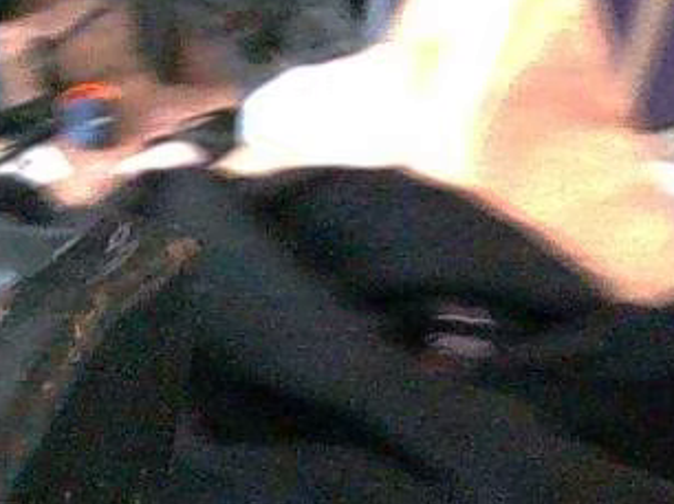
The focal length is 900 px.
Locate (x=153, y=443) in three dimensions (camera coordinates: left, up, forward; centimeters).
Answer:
(1.8, -1.8, 9.0)

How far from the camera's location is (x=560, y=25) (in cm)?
32.9

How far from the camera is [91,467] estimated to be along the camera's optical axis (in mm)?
76

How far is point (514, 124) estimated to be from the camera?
0.290m

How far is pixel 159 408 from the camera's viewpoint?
0.091 metres

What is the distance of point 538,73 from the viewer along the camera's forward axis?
0.309 meters

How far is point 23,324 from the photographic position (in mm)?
74

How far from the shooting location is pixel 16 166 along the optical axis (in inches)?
48.81

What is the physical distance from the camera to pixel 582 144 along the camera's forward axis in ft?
1.004

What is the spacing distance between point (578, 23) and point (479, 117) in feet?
0.292

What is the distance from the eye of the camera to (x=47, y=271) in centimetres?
8.5

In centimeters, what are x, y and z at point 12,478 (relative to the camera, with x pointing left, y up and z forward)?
(2.2, -1.5, 6.4)

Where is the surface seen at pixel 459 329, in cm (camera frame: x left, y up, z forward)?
(-2.7, -1.7, 19.4)
